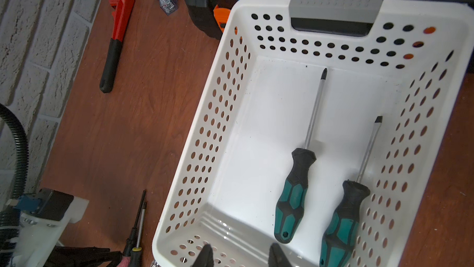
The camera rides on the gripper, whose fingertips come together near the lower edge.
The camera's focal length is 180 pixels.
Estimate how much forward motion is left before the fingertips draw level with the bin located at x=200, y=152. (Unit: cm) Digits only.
13.8
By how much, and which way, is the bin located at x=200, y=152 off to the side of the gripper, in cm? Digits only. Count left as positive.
4.9
